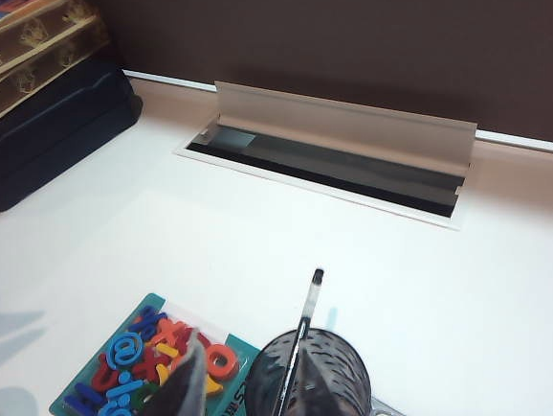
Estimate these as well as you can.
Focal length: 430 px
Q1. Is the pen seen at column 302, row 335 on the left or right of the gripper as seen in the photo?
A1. Right

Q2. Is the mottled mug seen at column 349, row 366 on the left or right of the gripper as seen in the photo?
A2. Right

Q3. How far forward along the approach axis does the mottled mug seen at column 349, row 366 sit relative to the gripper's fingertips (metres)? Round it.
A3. ~0.11 metres

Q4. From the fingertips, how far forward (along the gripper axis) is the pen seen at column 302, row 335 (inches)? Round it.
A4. ~5 inches

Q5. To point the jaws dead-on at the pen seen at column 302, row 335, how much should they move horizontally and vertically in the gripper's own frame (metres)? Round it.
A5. Right: 0.01 metres, then down: 0.15 metres

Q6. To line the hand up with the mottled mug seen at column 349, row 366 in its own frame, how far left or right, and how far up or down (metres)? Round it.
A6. Right: 0.04 metres, then down: 0.15 metres

